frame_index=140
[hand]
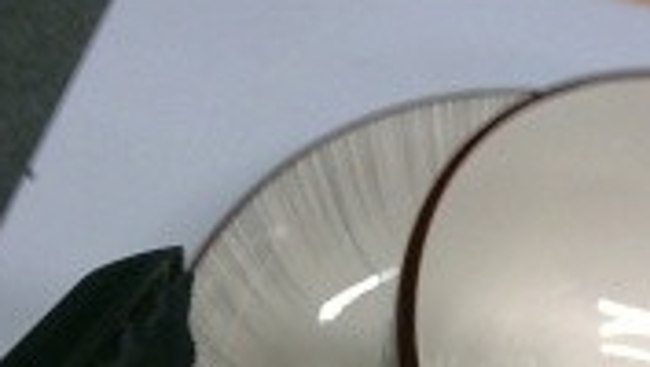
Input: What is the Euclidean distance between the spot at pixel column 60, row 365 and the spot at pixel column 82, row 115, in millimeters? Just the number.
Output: 148
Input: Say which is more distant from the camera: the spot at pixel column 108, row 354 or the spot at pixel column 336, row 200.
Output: spot at pixel column 336, row 200
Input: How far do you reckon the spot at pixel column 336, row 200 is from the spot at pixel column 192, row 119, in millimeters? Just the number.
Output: 60
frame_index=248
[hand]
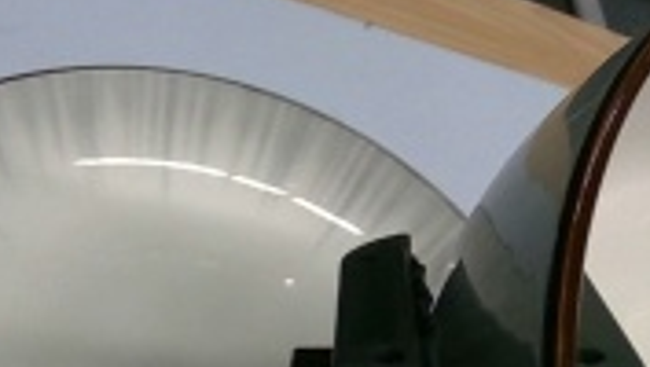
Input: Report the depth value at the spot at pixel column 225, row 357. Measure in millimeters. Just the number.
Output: 198
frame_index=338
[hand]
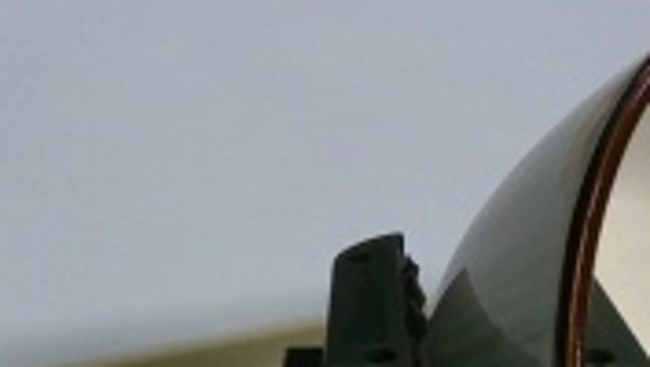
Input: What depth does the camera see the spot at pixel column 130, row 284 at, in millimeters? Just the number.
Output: 227
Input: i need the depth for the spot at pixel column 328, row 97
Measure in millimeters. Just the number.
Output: 319
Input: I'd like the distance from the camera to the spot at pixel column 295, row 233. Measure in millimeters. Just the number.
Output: 264
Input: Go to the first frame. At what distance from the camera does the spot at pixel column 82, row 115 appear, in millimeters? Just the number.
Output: 211
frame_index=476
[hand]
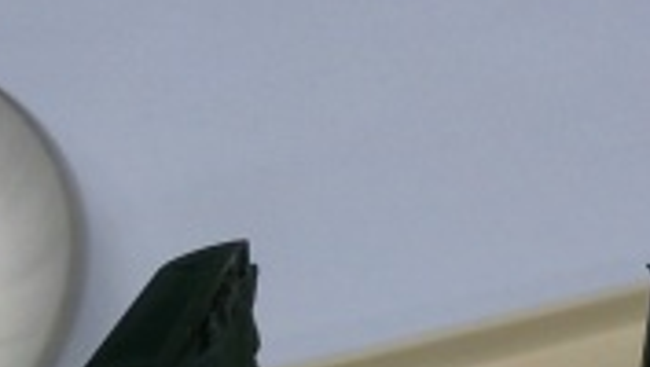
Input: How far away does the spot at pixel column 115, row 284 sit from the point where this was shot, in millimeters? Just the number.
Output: 221
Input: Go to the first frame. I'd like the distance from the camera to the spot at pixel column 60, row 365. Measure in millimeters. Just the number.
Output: 72
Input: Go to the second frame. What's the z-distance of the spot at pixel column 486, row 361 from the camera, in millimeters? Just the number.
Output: 83
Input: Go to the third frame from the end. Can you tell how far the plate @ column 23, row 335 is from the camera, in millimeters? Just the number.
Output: 183
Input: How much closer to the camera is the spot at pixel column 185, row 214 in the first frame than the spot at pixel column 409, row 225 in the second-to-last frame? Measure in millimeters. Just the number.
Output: 93
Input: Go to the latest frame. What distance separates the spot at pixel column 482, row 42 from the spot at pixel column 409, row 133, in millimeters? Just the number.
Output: 74
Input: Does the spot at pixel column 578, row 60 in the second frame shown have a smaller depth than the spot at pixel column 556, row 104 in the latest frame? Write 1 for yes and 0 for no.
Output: 0
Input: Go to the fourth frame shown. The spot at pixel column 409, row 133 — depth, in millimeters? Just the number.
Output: 287
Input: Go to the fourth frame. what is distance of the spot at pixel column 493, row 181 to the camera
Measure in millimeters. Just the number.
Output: 275
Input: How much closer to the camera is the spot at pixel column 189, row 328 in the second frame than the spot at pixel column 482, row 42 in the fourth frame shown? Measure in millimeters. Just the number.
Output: 138
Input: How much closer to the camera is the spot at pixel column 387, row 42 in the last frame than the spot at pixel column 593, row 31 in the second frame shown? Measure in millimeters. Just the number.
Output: 123
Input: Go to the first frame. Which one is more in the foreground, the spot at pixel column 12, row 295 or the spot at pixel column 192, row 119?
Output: spot at pixel column 12, row 295
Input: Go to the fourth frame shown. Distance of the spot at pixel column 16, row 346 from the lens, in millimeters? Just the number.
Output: 188
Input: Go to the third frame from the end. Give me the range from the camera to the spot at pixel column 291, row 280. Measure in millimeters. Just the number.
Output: 217
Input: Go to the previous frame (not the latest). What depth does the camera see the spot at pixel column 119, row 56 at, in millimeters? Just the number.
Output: 288
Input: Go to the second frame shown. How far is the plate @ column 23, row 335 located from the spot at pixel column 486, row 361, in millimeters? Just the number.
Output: 133
